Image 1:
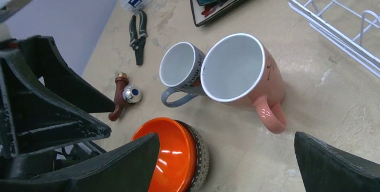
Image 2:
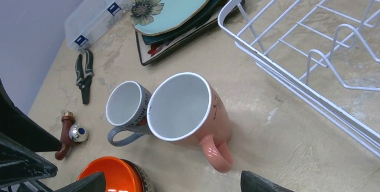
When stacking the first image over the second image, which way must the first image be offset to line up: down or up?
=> down
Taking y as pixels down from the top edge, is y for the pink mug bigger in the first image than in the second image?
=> no
